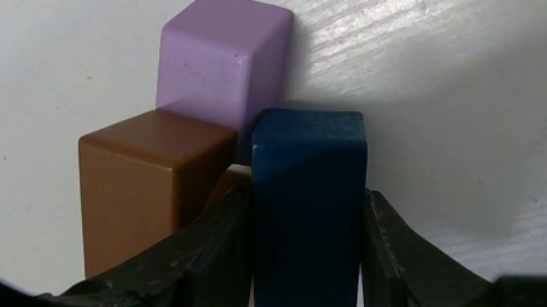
> Viewed upside down, would the purple block @ (221, 53) look lower in the photo than the brown block @ (152, 169)?
Yes
> After rotating the image 180 degrees, does the blue block @ (308, 154) appear to the left of the brown block @ (152, 169)?
Yes
> If the screen darkens row by row starting at the bottom, which of the purple block @ (221, 53) or the brown block @ (152, 169) goes dark first?
The brown block
> False or true: from the camera, it is false that the brown block @ (152, 169) is left of the blue block @ (308, 154)?
False
